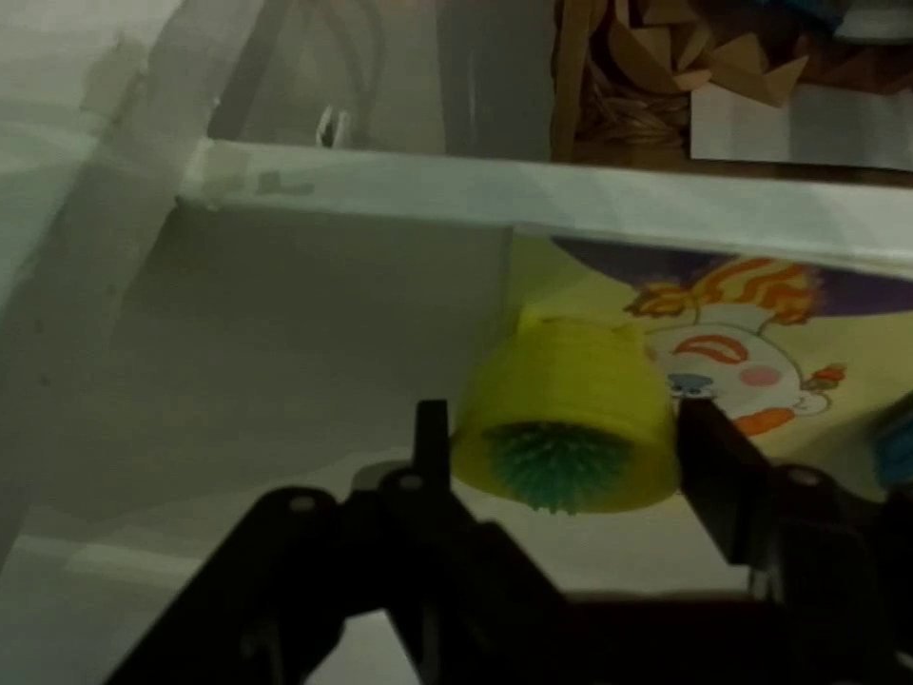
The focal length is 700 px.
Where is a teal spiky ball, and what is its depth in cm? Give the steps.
Pixel: (556, 459)
Endpoints: (491, 464), (623, 471)
Span in the image = sqrt((623 - 491)^2 + (471 - 464)^2) = 132 px
Physical span: about 3.1 cm
Distance from the camera = focal length * physical span / span in the image = 700 * 3.1 / 132 = 16.4 cm
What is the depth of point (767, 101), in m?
0.387
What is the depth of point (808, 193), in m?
0.146
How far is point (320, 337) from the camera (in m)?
0.194
